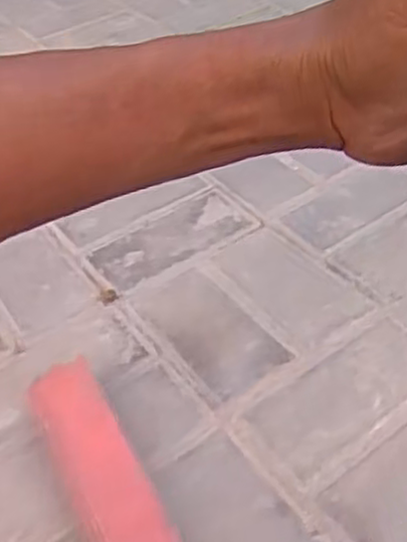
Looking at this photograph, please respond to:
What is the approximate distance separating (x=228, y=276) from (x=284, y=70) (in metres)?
0.624

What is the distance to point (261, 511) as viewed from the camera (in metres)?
0.629

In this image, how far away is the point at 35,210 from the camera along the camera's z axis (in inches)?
10.87

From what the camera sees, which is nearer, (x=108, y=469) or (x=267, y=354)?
(x=108, y=469)

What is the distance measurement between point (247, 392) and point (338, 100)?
1.733 ft

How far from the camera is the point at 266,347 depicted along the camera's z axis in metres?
0.760

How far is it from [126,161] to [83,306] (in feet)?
1.970

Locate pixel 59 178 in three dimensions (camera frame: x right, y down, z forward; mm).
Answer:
(-50, -33, 262)

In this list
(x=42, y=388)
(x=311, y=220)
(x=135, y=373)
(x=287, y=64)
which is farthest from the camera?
(x=311, y=220)

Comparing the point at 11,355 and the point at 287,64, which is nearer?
the point at 287,64

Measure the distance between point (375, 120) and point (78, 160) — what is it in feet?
0.334

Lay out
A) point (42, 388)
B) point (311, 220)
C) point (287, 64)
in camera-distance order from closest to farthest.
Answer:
1. point (287, 64)
2. point (42, 388)
3. point (311, 220)

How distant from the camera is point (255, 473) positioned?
0.653 meters

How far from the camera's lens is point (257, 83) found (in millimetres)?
231

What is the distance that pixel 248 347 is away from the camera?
76.0 cm

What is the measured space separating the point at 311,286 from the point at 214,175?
23.1 cm

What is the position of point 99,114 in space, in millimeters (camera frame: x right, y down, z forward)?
(-34, -52, 244)

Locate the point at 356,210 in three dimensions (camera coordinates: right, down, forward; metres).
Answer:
(0.192, -0.075, 0.913)

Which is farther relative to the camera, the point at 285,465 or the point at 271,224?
the point at 271,224

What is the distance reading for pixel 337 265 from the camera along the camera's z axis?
0.833m

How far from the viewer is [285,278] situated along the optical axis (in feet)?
2.736

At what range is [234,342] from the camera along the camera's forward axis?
0.766m

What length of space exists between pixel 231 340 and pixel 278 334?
0.160 ft
